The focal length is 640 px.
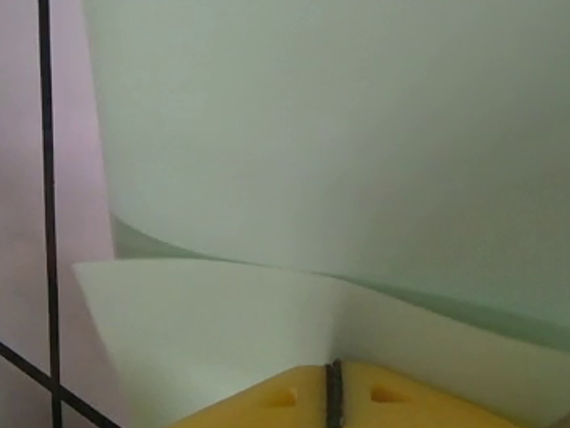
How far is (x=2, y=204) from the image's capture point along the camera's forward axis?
152mm

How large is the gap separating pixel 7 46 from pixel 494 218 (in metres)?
0.110

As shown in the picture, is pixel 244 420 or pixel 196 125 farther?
pixel 196 125

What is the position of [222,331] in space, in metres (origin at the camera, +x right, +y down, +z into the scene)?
(-0.011, 0.020, 0.111)

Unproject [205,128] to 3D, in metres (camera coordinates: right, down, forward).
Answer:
(-0.013, -0.014, 0.104)

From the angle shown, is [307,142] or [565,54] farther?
[307,142]

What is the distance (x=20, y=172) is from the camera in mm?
143

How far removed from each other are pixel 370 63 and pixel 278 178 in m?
0.024

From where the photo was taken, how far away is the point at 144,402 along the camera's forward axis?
0.429 ft

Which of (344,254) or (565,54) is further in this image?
(344,254)

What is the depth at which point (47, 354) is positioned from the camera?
0.154 meters

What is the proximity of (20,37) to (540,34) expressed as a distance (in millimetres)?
107

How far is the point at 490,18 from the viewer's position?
0.070 m

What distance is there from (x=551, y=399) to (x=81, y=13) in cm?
10.0

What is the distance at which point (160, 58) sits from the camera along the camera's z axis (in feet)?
0.350

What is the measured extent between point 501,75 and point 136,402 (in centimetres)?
9.8

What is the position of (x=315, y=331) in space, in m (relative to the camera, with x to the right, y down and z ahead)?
(0.005, 0.018, 0.098)

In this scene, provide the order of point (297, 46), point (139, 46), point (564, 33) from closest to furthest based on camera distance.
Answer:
1. point (564, 33)
2. point (297, 46)
3. point (139, 46)

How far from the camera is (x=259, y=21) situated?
9.2cm

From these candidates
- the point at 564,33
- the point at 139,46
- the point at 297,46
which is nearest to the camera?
the point at 564,33

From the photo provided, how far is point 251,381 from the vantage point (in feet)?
0.359

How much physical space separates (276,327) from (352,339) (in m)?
0.014

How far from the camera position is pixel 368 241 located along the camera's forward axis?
8.8 centimetres
